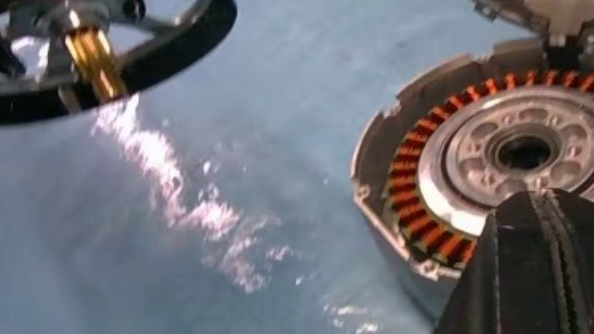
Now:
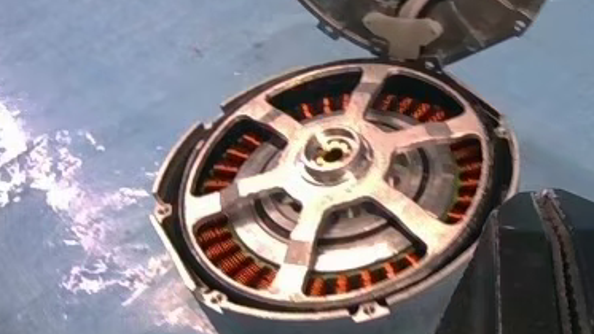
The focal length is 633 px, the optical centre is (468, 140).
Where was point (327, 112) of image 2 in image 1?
[493, 92]
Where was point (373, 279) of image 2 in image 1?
hidden
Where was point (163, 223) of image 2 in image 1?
[363, 203]
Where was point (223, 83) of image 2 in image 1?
[376, 75]
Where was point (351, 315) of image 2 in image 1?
hidden
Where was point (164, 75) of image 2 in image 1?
[320, 71]
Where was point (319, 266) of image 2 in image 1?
hidden
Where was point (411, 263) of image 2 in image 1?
out of view
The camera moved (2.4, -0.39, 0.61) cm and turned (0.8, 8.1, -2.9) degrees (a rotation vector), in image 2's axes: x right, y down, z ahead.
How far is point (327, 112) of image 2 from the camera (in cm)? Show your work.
Match in image 1: (493, 92)
Lens distortion: small
Corrected for the turn = (493, 92) rotated by (-0.8, -8.1, 2.9) degrees = (406, 100)
Shift in x = 406 - 327 = 79 px
Pixels from centre = 406 - 468 = -62 px
Depth = (focal length * move right - pixels from centre * move ahead) / shift = (633 * 2.4 - (-62) * 0.61) / 79 = (1519.2 - (-37.82)) / 79 = 1557.02 / 79 = 19.7 cm
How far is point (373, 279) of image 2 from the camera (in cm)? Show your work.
Match in image 1: hidden, so can't triangulate
Depth ~ 14.9 cm
